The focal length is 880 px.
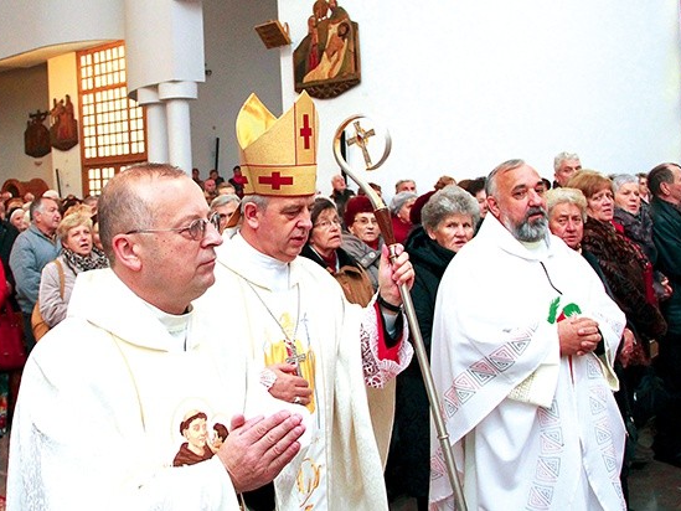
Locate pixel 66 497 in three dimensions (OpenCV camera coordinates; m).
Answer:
(-0.59, 0.53, 1.91)

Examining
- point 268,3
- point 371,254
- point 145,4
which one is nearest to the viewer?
point 371,254

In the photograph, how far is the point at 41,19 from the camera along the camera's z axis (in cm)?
1725

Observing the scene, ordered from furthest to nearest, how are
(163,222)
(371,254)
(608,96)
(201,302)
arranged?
(608,96)
(371,254)
(201,302)
(163,222)

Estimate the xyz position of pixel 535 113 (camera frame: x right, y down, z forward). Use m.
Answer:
(2.33, -1.70, 10.59)

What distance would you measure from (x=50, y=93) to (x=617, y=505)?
18759 mm

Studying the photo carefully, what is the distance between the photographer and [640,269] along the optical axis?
5068 mm

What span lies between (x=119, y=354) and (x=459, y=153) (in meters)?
9.33

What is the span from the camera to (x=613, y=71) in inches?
426

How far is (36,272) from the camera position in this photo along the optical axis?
278 inches

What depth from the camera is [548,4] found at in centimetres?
1046

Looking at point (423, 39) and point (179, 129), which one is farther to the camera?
point (179, 129)

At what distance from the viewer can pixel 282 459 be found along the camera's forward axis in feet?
6.60

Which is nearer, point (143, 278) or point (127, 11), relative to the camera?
point (143, 278)

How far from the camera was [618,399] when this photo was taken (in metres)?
4.64

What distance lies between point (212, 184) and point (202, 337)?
9.71m

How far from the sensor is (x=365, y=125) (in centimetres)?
1124

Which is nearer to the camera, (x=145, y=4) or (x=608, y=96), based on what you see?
(x=608, y=96)

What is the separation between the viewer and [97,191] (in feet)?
63.2

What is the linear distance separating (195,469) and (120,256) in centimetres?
55

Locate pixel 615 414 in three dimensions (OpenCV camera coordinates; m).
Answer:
(1.18, 0.68, 3.79)

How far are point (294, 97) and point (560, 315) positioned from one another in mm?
9065

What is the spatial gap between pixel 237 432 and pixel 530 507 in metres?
1.98
